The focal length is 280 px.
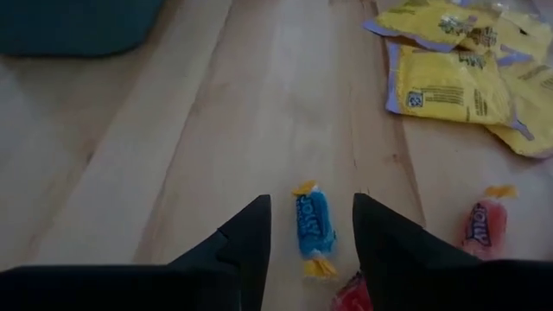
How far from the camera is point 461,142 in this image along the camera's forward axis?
172mm

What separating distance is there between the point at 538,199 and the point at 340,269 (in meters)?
0.118

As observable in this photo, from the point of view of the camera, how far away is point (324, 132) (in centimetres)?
17.5

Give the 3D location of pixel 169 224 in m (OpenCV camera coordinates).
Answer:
(-0.054, 0.033, 0.139)

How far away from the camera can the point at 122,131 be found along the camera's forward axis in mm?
173

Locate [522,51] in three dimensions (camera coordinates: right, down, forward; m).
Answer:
(0.191, -0.083, 0.218)

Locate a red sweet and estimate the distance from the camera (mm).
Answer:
(356,296), 113 mm

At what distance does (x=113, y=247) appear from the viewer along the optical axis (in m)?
0.132

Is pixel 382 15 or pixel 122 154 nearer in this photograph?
pixel 122 154

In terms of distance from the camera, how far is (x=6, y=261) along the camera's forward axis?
0.127 meters

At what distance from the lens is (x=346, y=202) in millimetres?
147

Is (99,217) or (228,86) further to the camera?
(228,86)

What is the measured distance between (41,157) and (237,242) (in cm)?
15.9

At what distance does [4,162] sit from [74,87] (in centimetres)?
6.5

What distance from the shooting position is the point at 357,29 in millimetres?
242

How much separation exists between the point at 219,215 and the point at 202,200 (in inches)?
0.51

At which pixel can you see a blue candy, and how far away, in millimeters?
[312,226], 127 millimeters

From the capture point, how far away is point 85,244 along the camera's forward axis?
5.20 inches
